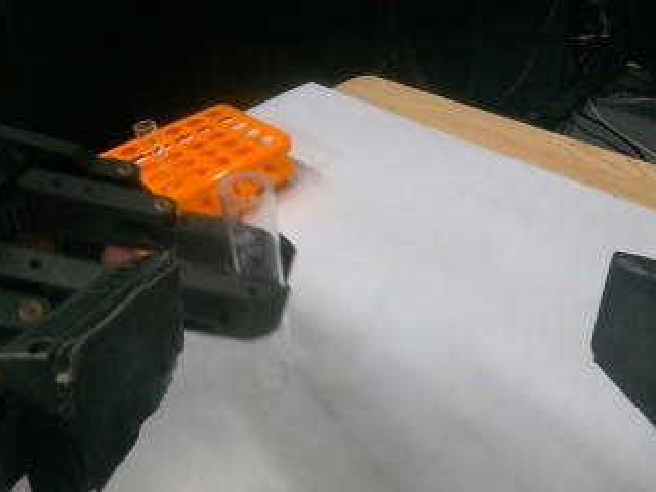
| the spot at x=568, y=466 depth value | 208 mm |
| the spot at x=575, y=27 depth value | 1442 mm |
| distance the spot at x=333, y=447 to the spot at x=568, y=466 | 115 mm |
